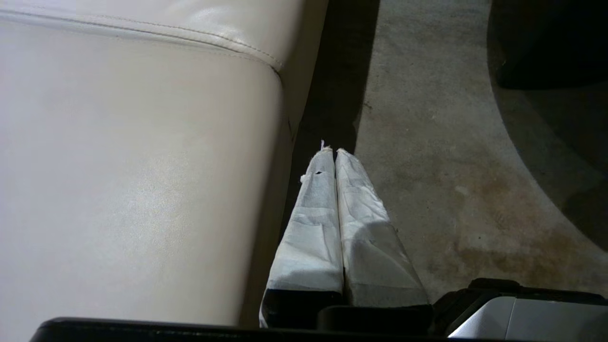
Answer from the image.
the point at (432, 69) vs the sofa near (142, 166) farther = The point at (432, 69)
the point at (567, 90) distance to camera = 697 mm
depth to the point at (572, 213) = 635 mm
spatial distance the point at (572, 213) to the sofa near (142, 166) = 803 mm
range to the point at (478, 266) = 619 mm
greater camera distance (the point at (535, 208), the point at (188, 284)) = The point at (535, 208)
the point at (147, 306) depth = 209 mm
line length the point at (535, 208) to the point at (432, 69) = 381 mm
